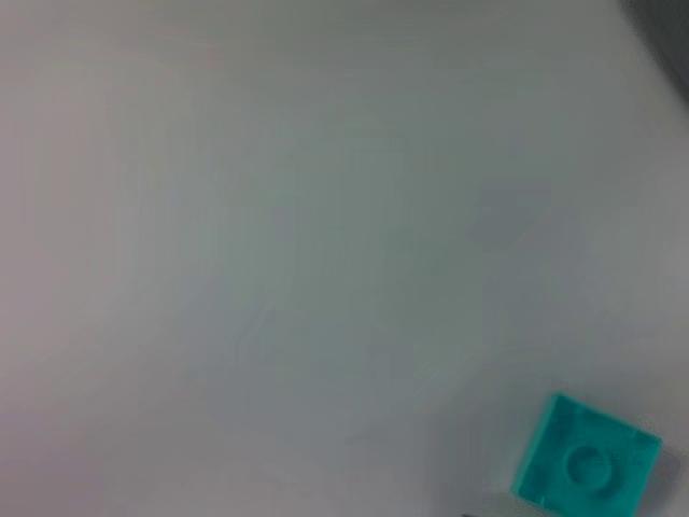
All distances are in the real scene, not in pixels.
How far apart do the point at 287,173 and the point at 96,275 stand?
7.1 cm

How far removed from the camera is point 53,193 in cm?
22.1

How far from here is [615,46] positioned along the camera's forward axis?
220 mm

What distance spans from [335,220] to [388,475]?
0.08 metres

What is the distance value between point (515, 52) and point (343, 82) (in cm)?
5.9

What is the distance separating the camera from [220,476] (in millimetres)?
203

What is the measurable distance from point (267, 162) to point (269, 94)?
0.02 m

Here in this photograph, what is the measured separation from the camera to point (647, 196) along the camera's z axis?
8.36 inches

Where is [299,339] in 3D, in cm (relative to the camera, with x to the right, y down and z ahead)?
(-1.7, 2.6, 20.9)

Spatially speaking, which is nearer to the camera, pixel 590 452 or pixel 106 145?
pixel 590 452

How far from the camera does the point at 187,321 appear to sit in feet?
0.69

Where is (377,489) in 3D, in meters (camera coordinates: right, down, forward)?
(0.008, 0.070, 0.200)

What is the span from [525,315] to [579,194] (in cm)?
4.4

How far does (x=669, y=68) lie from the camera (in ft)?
0.69

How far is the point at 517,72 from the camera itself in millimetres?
222

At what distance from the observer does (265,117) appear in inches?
8.77

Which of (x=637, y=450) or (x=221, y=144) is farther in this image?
(x=221, y=144)

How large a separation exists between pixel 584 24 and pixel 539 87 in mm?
27

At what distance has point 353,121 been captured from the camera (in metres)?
0.22

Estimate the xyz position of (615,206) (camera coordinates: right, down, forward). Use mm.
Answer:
(85, -18, 212)
